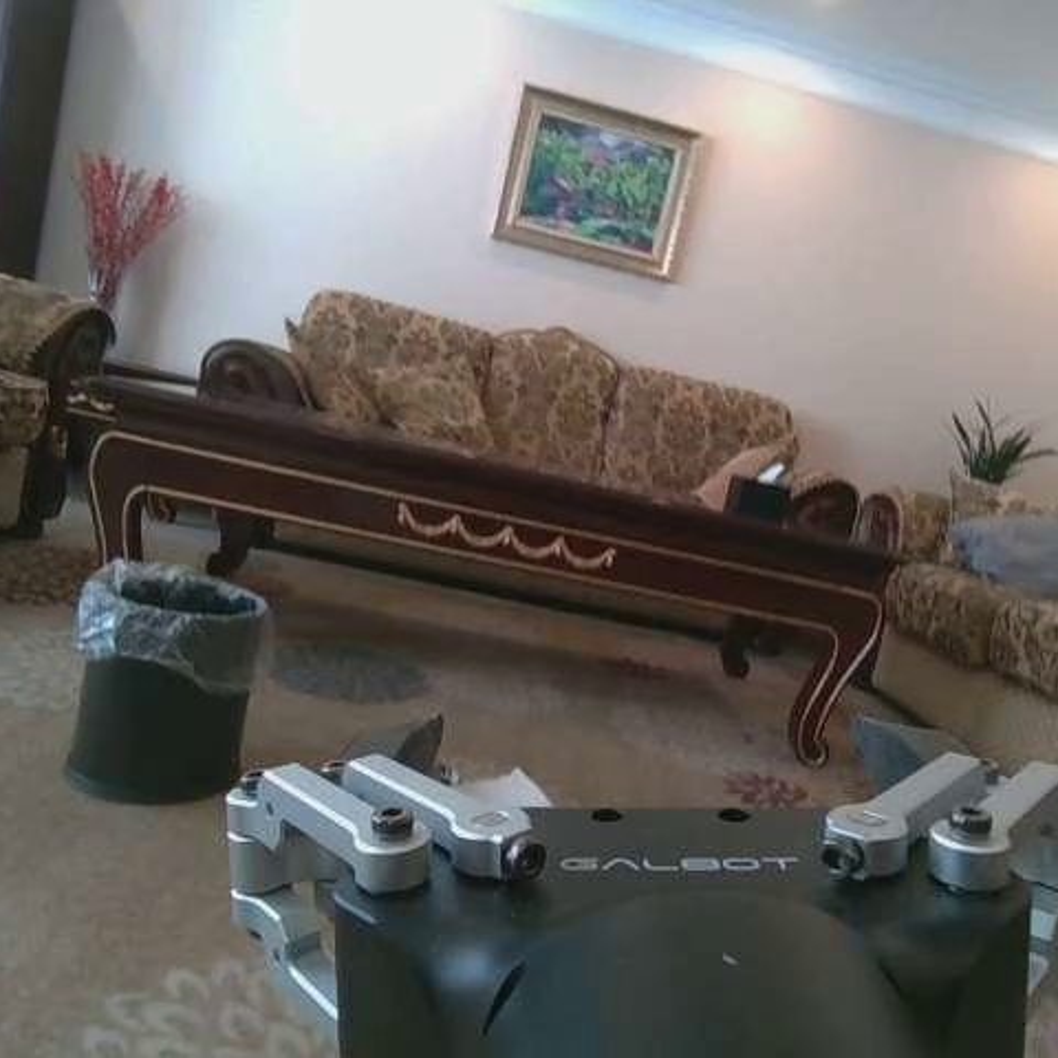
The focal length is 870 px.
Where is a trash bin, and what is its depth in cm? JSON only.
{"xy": [173, 638], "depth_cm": 109.0}
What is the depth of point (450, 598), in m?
2.800
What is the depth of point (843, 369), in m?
3.920
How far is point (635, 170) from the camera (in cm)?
372.4
